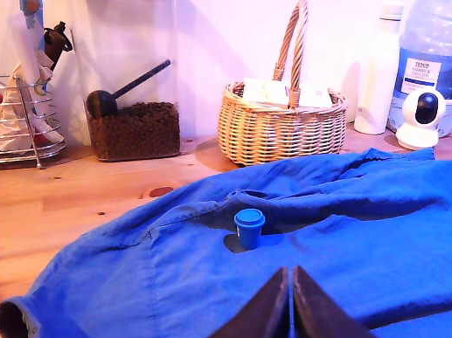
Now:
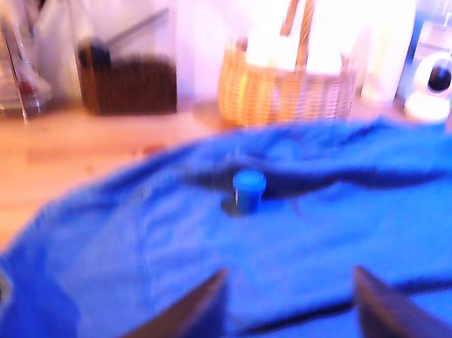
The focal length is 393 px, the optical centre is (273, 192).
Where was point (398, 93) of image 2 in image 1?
[389, 125]
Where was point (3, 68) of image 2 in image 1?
[20, 124]
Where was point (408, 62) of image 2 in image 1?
[396, 96]
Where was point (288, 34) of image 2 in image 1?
[280, 79]
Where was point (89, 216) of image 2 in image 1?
[102, 258]
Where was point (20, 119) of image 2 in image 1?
[35, 169]
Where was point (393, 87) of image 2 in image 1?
[384, 119]
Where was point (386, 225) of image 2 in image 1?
[380, 253]
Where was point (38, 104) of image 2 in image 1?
[51, 154]
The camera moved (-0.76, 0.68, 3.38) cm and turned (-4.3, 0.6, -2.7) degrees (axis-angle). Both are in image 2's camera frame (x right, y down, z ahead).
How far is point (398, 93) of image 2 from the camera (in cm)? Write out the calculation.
In image 1: (389, 125)
Lens distortion: small
Corrected for the turn = (389, 125) rotated by (4.3, -0.6, 2.7) degrees = (390, 100)
Shift in x = 390 - 398 = -8 px, too small to triangulate
Depth by eye ≈ 85.2 cm
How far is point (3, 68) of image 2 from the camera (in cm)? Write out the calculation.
In image 1: (20, 124)
Lens distortion: small
Corrected for the turn = (20, 124) rotated by (4.3, -0.6, 2.7) degrees = (14, 80)
Shift in y = 80 - 68 = 12 px
Pixels from centre = 80 - 192 = -112 px
Depth = (focal length · move down - pixels from centre · move ahead) / shift = (393 · 0.68 - (-112) · 3.38) / 12 = (267.24 - (-378.56)) / 12 = 645.8 / 12 = 53.8 cm
